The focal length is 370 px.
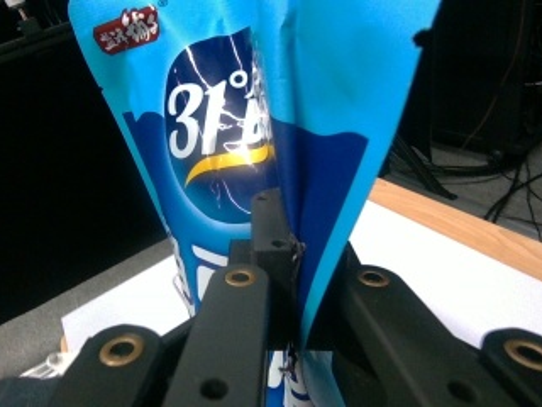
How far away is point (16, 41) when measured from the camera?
0.836 meters

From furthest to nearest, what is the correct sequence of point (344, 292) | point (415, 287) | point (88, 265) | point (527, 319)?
point (88, 265) > point (415, 287) > point (527, 319) > point (344, 292)

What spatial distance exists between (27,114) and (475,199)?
159.8 centimetres

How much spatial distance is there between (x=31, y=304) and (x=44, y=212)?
0.322 metres

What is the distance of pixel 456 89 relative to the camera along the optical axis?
5.191ft

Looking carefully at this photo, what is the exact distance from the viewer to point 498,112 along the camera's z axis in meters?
1.528

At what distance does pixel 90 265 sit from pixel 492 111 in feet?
5.387

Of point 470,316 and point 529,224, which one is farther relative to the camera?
point 529,224

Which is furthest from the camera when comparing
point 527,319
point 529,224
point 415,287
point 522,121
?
point 522,121

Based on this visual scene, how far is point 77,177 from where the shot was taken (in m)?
1.026

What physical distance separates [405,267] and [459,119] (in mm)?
1402

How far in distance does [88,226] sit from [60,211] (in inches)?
3.83

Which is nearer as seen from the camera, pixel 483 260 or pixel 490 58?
pixel 483 260

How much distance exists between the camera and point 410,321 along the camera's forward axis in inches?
2.53

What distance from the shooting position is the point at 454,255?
0.482m

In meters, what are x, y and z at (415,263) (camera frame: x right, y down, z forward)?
(0.187, 0.078, 0.487)

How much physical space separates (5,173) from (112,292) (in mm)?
612

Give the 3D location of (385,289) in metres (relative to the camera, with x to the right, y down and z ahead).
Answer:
(0.022, 0.017, 0.074)

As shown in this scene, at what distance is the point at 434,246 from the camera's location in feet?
1.648

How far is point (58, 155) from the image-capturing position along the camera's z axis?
979 millimetres

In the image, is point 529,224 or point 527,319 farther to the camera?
point 529,224

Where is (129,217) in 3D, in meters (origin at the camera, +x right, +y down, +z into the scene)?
(-0.457, 0.047, 1.161)

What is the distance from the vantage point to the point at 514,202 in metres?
1.465
